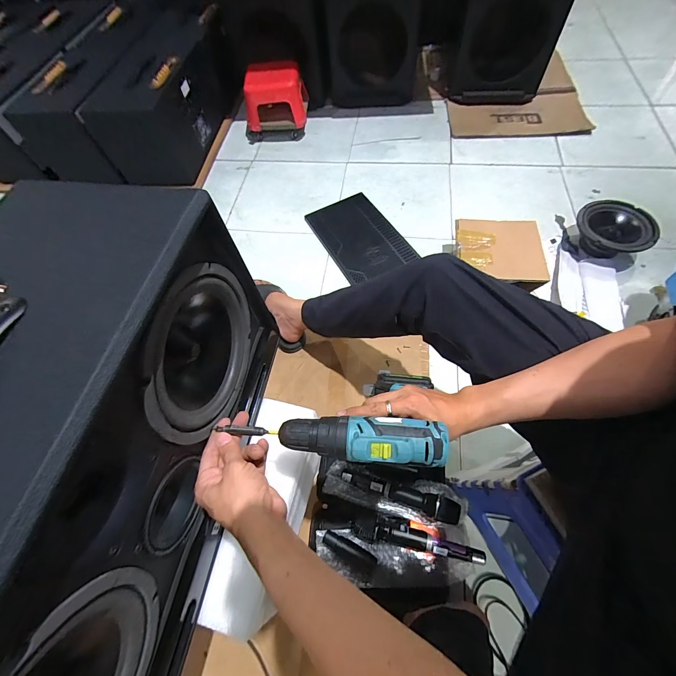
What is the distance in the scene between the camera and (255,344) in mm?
510

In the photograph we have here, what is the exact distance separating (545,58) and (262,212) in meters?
1.431

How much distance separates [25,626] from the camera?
8.16 inches

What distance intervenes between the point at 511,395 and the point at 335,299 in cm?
42.1

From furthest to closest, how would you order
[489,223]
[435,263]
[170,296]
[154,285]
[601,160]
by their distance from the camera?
[601,160] → [489,223] → [435,263] → [170,296] → [154,285]

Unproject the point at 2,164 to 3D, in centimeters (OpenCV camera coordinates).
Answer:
(-137.1, -70.6, 132.2)

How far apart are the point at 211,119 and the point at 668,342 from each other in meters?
1.636

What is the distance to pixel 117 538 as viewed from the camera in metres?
0.278

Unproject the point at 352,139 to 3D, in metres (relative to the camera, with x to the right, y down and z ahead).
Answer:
(0.062, -0.878, 1.421)

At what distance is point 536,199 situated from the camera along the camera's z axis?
1.163 meters

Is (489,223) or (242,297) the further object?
(489,223)

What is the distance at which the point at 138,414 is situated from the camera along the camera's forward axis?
28.6 cm

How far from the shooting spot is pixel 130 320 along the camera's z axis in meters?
0.250

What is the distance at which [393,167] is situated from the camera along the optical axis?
1.302 metres

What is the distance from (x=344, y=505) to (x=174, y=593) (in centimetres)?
38.6

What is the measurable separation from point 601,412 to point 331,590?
1.146 feet

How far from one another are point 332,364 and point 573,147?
1.337m

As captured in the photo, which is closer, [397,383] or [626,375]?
[626,375]

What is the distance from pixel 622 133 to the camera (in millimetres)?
1325

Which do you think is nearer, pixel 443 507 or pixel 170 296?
pixel 170 296

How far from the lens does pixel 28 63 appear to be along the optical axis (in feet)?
4.356

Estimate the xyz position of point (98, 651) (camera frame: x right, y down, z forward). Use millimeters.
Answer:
(-207, 271, 274)

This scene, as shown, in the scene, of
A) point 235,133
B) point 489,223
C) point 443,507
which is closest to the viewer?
point 443,507
